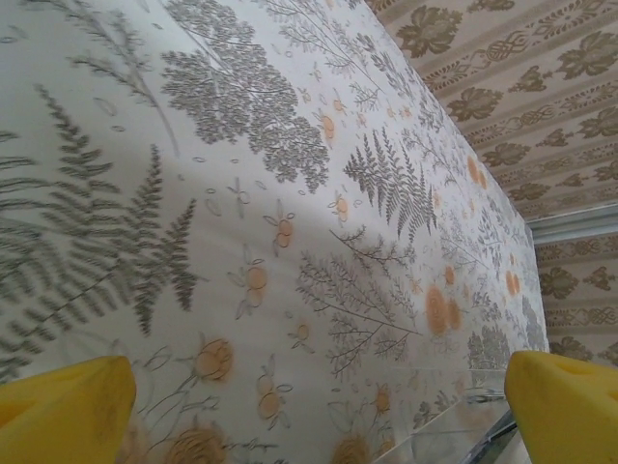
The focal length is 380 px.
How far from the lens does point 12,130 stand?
123mm

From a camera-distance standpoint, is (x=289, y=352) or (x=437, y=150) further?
(x=437, y=150)

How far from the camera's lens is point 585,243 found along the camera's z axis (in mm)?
755

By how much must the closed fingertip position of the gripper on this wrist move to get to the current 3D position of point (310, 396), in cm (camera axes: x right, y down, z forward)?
(-0.3, 5.4, 10.8)

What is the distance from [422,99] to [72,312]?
0.41 metres

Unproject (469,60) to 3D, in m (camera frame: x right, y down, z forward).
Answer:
(0.191, -0.208, 0.451)

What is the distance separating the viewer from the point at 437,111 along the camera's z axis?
45.7 cm

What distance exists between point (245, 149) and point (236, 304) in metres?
0.08

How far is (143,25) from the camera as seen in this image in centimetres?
16.8

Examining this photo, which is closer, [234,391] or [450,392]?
[234,391]

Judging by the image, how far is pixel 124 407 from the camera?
0.09 m

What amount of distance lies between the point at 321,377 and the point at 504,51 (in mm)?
430

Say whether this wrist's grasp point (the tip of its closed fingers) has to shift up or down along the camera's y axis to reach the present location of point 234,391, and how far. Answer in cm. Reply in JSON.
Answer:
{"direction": "down", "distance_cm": 3.7}

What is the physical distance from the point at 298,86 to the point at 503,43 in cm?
31.3

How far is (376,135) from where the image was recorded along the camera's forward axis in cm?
32.0

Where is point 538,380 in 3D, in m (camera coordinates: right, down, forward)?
(0.049, 0.032, 0.081)

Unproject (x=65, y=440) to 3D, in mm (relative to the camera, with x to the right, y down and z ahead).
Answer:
(-47, 39, 70)

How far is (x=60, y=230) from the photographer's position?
0.420ft

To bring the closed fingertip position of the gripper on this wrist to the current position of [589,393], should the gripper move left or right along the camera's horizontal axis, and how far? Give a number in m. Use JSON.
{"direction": "right", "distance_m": 0.049}

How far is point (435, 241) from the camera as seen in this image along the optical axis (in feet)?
1.23

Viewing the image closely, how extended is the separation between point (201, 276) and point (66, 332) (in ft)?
0.18

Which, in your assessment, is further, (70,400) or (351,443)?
(351,443)

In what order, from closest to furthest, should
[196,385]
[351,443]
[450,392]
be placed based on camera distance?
[196,385] < [351,443] < [450,392]

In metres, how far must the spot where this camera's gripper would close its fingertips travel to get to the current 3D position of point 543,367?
0.05

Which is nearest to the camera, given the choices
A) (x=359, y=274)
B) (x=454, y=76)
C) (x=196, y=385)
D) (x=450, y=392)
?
(x=196, y=385)

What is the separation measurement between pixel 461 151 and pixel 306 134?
32.8 centimetres

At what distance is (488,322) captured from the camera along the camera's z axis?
1.473ft
